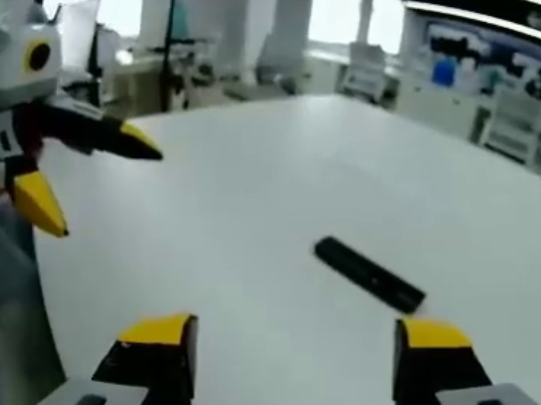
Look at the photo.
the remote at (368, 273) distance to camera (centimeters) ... 35
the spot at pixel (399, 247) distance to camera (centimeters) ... 41
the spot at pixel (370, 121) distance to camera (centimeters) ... 97
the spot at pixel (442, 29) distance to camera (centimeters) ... 373
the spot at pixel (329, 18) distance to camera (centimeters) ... 408
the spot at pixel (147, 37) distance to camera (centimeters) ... 328
